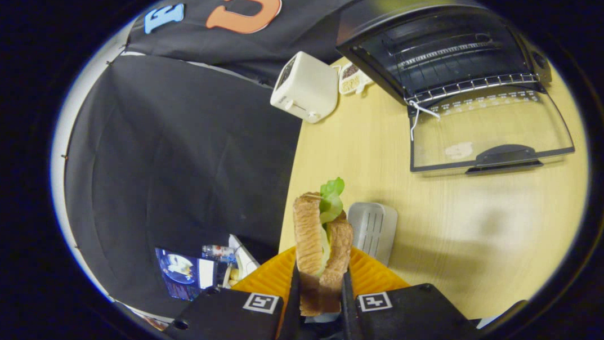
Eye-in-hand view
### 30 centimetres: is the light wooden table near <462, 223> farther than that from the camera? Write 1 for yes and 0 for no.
0

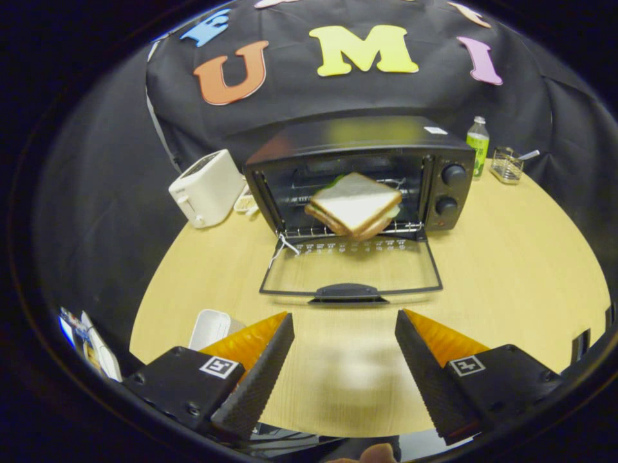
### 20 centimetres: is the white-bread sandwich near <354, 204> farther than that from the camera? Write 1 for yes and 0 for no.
1

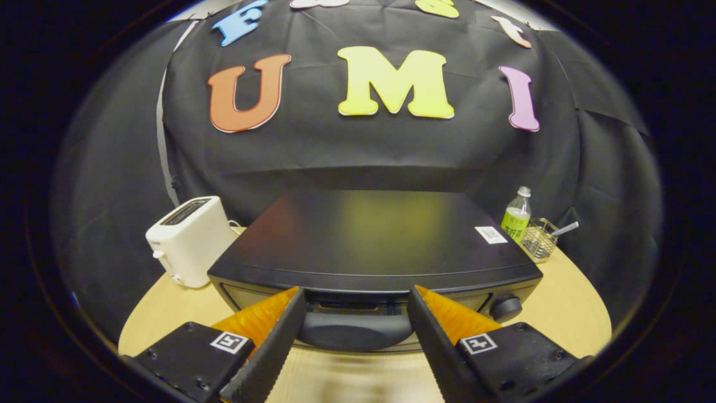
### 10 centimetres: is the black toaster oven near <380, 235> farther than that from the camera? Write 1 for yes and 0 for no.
1

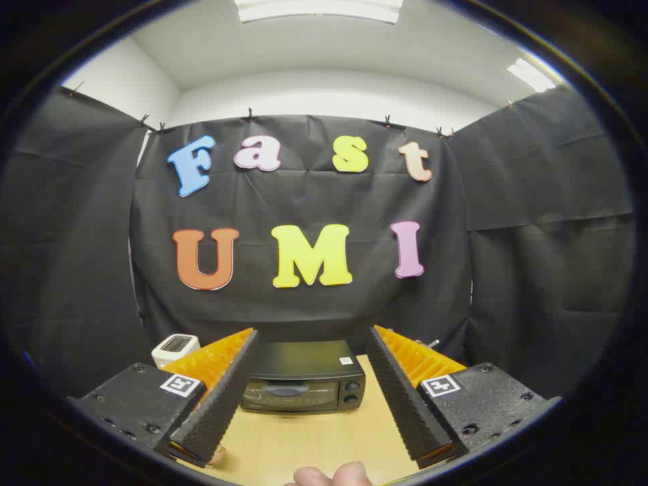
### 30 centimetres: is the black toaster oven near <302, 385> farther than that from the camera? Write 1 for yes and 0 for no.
1

